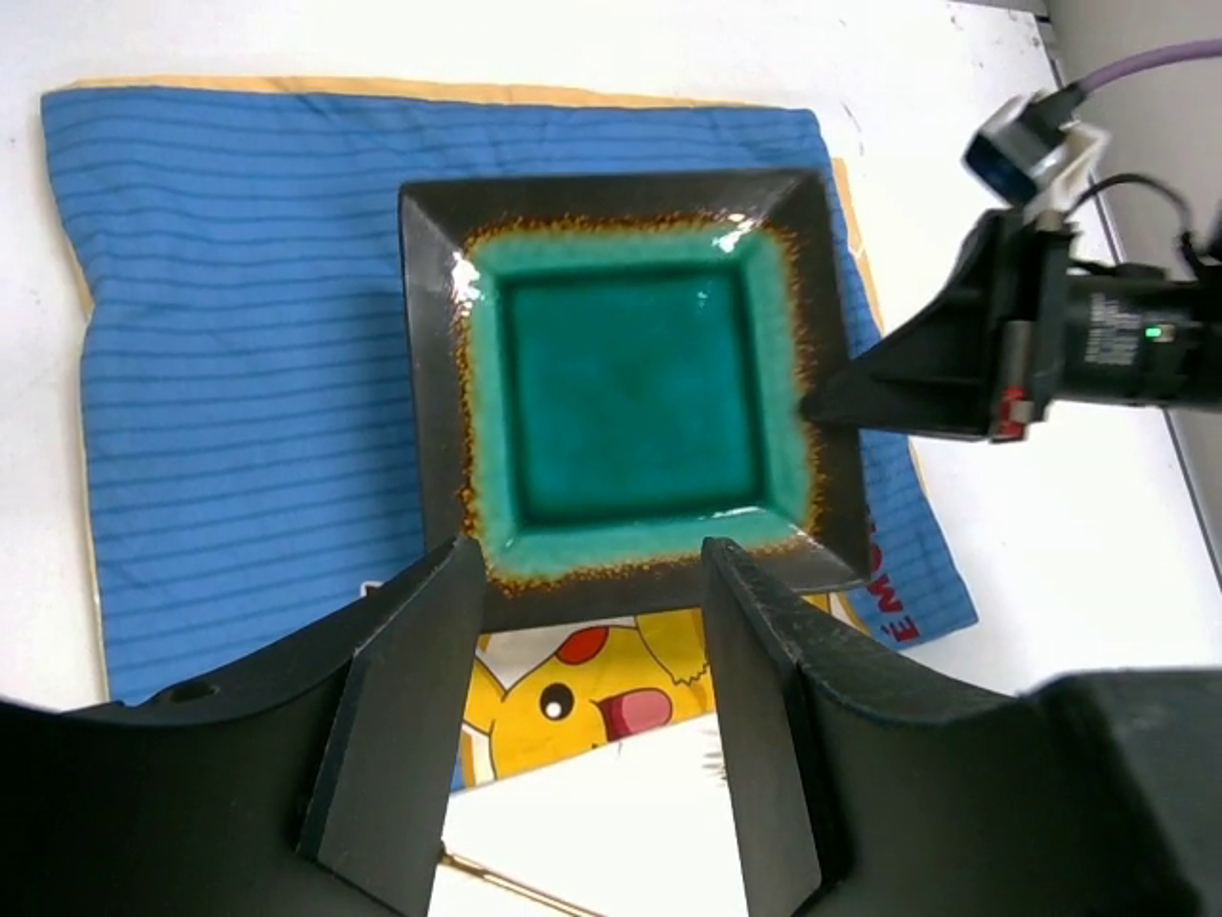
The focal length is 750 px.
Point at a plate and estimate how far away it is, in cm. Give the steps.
Position in the image: (621, 335)
Edges: (607, 175), (655, 610)
Apparent size = √((655 − 607)² + (610 − 175)²) = 438 px
Real size ≈ 20.6 cm
Depth = focal length × real size / apparent size = 750 × 20.6 / 438 = 35.3 cm
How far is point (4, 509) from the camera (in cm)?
32.0
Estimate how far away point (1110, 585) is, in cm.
57.5
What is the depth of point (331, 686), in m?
0.08
